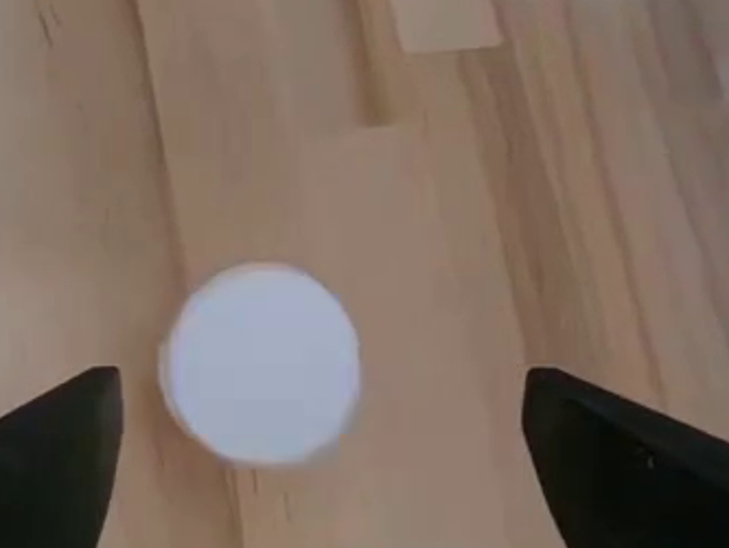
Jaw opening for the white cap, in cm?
4.5 centimetres.

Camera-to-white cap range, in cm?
16.1 centimetres.

